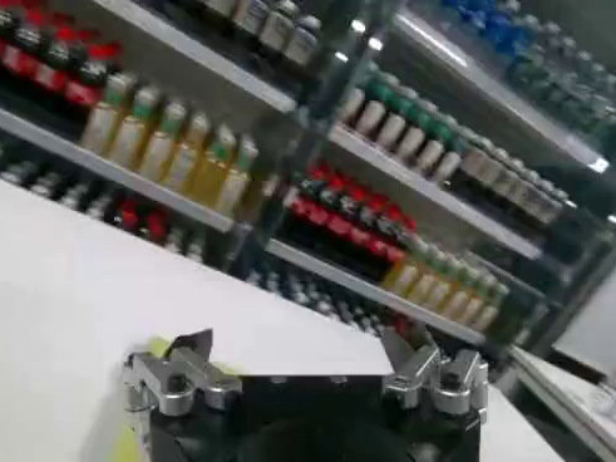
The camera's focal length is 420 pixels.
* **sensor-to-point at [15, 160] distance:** 107 centimeters
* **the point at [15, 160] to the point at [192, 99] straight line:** 53 centimeters
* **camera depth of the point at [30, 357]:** 30 centimeters
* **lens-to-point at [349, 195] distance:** 124 centimeters
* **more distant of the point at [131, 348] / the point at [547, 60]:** the point at [547, 60]
